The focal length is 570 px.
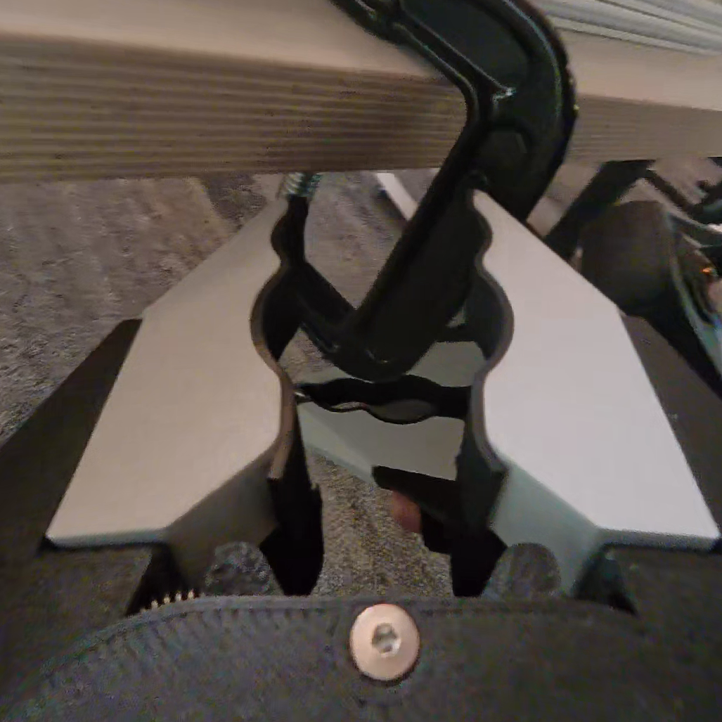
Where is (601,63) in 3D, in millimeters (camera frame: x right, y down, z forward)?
(101, -125, 211)

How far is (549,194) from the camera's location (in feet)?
5.717

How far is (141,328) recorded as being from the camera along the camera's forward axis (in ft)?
0.304

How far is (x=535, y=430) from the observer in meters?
0.076

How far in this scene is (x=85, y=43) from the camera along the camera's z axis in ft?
0.286

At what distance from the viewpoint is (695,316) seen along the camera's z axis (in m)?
0.138

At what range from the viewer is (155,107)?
102mm

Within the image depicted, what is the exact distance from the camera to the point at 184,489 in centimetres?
7.2

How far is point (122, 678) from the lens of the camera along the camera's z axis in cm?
5.5

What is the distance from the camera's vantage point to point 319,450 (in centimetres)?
24.5

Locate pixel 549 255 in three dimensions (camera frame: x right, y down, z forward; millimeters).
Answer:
(36, -21, 104)
